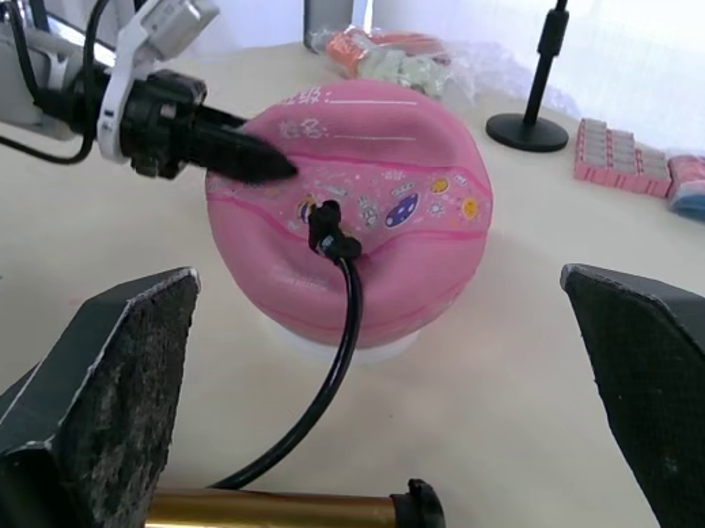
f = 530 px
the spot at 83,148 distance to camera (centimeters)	32.9
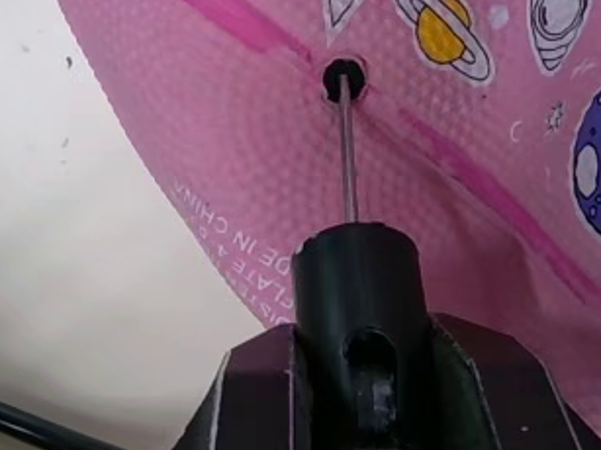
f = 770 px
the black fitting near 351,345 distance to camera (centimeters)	9.0
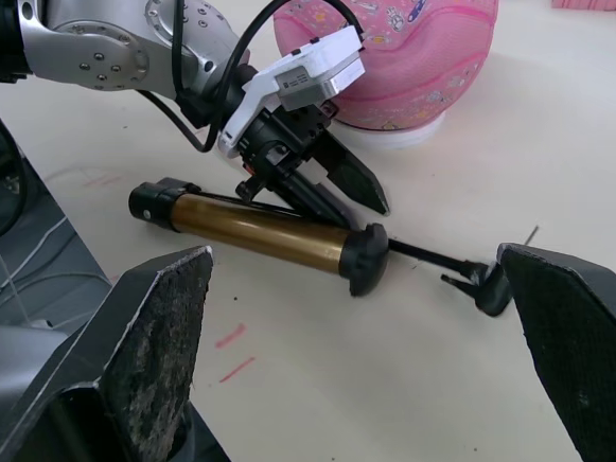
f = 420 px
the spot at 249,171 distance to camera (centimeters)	28.1
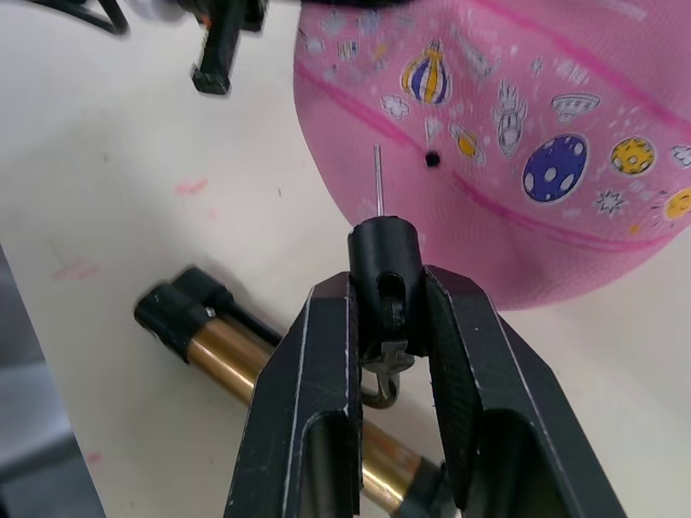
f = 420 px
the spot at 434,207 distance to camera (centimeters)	16.8
